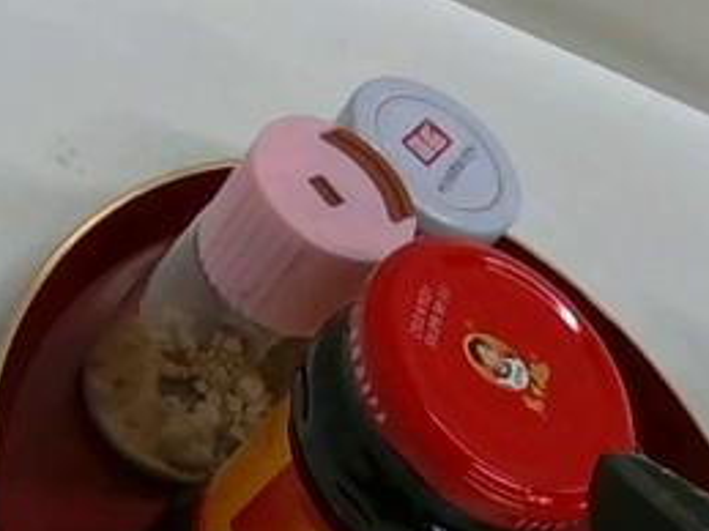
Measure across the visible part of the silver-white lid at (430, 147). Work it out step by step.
True size: about 6.1 cm
Edge pixels: (379, 79), (498, 237)
Size in pixels = sqrt((498 - 379)^2 + (237 - 79)^2) = 198 px
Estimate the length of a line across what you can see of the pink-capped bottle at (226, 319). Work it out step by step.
True size: about 11.3 cm
Edge pixels: (121, 451), (367, 146)
Size in pixels = sqrt((367 - 121)^2 + (451 - 146)^2) = 392 px
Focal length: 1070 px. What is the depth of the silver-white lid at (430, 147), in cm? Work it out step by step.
Depth = focal length * true size / size in pixels = 1070 * 6.1 / 198 = 33.0 cm
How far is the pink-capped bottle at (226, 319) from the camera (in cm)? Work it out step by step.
Depth = focal length * true size / size in pixels = 1070 * 11.3 / 392 = 30.8 cm
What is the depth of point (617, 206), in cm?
55.4
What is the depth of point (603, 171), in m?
0.57
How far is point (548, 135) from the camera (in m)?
0.56
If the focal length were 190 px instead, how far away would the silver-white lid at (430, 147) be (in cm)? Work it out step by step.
Depth = focal length * true size / size in pixels = 190 * 6.1 / 198 = 5.9 cm
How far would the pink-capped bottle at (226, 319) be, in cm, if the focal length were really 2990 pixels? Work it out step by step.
Depth = focal length * true size / size in pixels = 2990 * 11.3 / 392 = 86.2 cm
